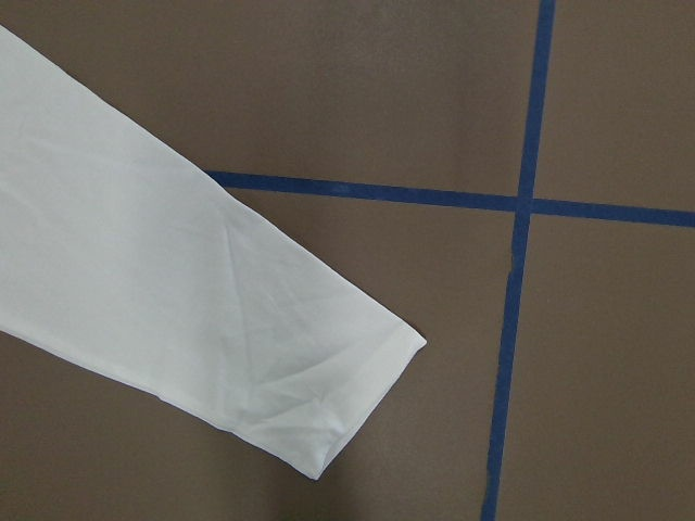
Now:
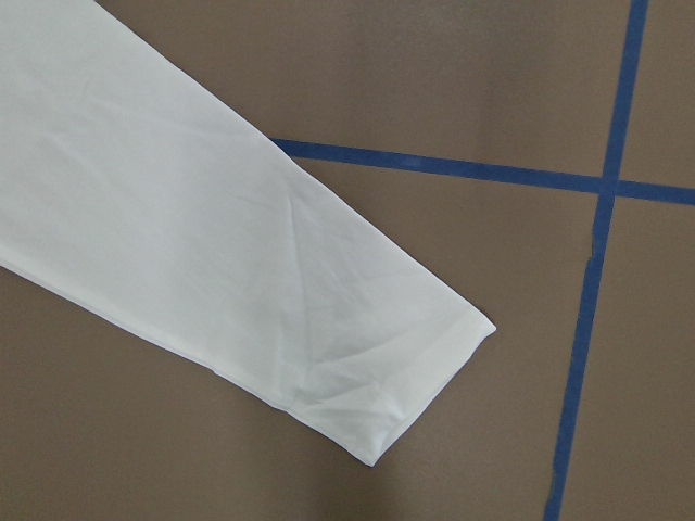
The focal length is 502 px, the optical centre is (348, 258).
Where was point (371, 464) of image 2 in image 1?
[316, 477]
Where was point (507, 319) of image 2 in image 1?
[438, 332]
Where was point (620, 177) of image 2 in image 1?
[534, 196]
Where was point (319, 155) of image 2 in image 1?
[253, 185]
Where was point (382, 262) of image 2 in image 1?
[318, 284]
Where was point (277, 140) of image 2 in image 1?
[211, 172]
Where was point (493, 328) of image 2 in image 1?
[424, 342]
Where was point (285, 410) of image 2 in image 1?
[230, 431]
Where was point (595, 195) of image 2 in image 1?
[512, 213]
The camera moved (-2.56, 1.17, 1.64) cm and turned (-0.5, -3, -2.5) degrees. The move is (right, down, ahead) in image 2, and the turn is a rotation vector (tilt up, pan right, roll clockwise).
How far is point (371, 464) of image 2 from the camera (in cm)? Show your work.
In image 1: (316, 477)
Lens distortion: small
With the camera's turn undone = (316, 477) rotated by (0.5, 3, 2.5) degrees = (333, 470)
Parallax in x = 333 - 371 = -38 px
Pixels from centre = 333 - 348 = -15 px
Depth = (focal length × move right - pixels from centre × move ahead) / parallax = (502 × (-2.56) - (-15) × 1.64) / (-38) = (-1285.12 - (-24.6)) / (-38) = -1260.52 / (-38) = 33.2 cm
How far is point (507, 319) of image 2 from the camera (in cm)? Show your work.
In image 1: (438, 332)
Lens distortion: small
With the camera's turn undone = (438, 332) rotated by (0.5, 3, 2.5) degrees = (462, 333)
Parallax in x = 462 - 507 = -45 px
Pixels from centre = 462 - 348 = 114 px
Depth = (focal length × move right - pixels from centre × move ahead) / parallax = (502 × (-2.56) - 114 × 1.64) / (-45) = (-1285.12 - 186.96) / (-45) = -1472.08 / (-45) = 32.7 cm
